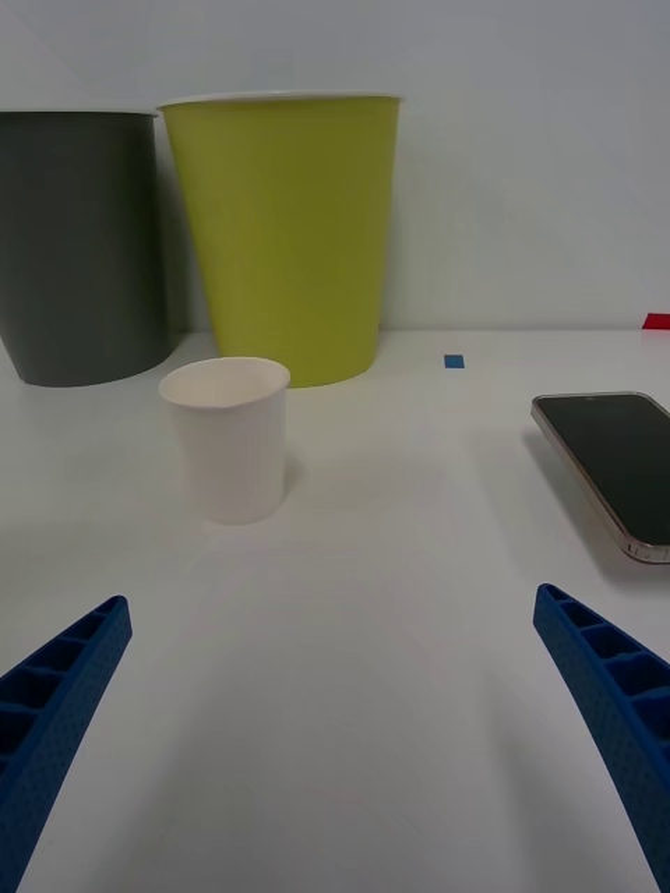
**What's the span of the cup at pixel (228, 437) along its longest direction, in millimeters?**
I'd put the cup at pixel (228, 437) at 100 mm.

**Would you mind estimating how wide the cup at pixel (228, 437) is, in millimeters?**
I'd estimate 59 mm.

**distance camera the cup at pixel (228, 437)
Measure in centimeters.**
I'd estimate 28.6 cm.

